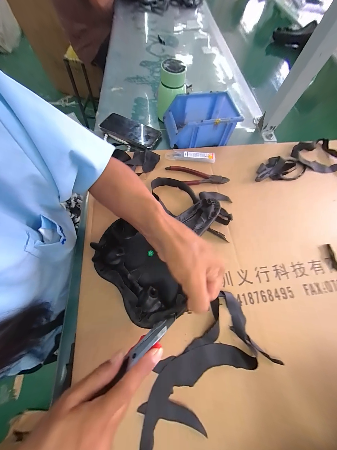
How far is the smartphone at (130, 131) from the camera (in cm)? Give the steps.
Opposite edges: (102, 121), (156, 142)
Real size across the line of sight: about 16.3 cm
Apparent size = sqrt((156 - 102)^2 + (142 - 121)^2) = 58 px
Focal length: about 140 px
Depth = focal length * real size / apparent size = 140 * 16.3 / 58 = 39.3 cm
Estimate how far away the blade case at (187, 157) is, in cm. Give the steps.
Opposite edges: (165, 154), (215, 157)
Real size across the line of sight: about 12.6 cm
Apparent size = sqrt((215 - 165)^2 + (157 - 154)^2) = 50 px
Depth = focal length * real size / apparent size = 140 * 12.6 / 50 = 35.3 cm
